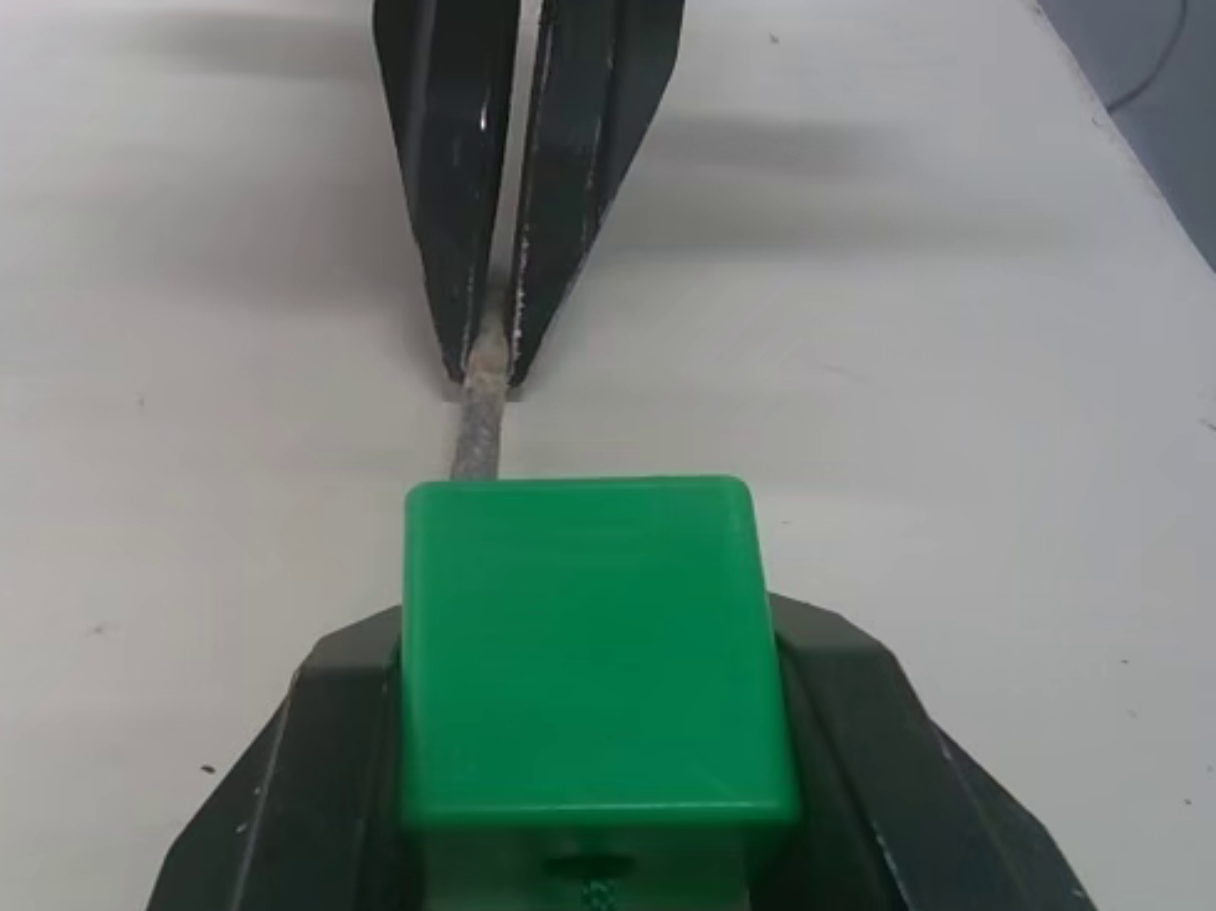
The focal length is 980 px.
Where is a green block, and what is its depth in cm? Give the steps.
Location: (594, 708)
Opposite edges: (594, 479), (603, 871)
Apparent span = √((603 - 594)² + (871 - 479)²) = 392 px
Actual span ≈ 3.1 cm
Depth = focal length × actual span / apparent span = 980 × 3.1 / 392 = 7.8 cm
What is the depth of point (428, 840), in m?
0.070
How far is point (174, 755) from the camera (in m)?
0.094
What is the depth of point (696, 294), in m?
0.131
